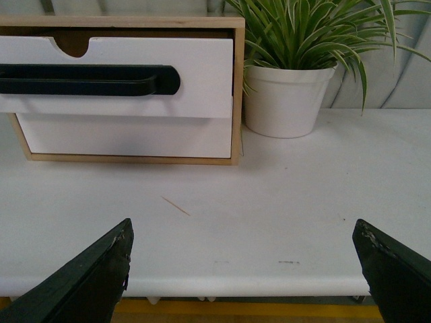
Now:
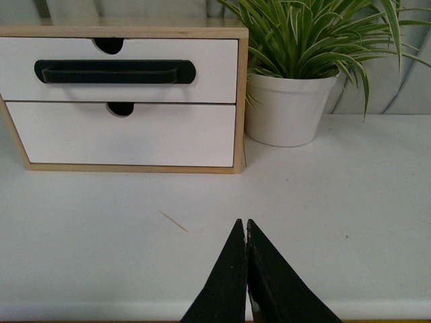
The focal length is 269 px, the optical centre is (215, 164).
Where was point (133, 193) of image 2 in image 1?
[134, 180]
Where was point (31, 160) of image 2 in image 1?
[32, 150]
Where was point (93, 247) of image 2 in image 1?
[95, 230]
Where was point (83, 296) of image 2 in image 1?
hidden
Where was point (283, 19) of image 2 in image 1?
[282, 11]
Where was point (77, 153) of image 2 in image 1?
[79, 142]
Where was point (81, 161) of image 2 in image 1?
[83, 151]
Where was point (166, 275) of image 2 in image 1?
[167, 255]
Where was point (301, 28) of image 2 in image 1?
[298, 20]
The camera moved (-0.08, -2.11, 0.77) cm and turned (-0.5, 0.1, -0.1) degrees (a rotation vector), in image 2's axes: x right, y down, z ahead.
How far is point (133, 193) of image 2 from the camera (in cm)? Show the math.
Same point in image 1: (134, 180)
Lens distortion: small
Without the rotation = (134, 180) rotated by (0.5, -0.1, 0.1) degrees = (134, 178)
Parallax in y = 178 − 193 = -15 px
Pixels from centre = 178 − 164 = 14 px
Depth = (focal length × move down − pixels from centre × move ahead) / parallax = (269 × (-2.11) − 14 × 0.77) / (-15) = (-567.59 − 10.78) / (-15) = -578.37 / (-15) = 38.6 cm
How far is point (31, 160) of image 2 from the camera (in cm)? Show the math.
Same point in image 1: (32, 150)
Lens distortion: small
Without the rotation = (32, 150) rotated by (0.5, -0.1, 0.1) degrees = (31, 147)
Parallax in y = 147 − 160 = -13 px
Pixels from centre = 147 − 164 = -17 px
Depth = (focal length × move down − pixels from centre × move ahead) / parallax = (269 × (-2.11) − (-17) × 0.77) / (-13) = (-567.59 − (-13.09)) / (-13) = -554.5 / (-13) = 42.7 cm
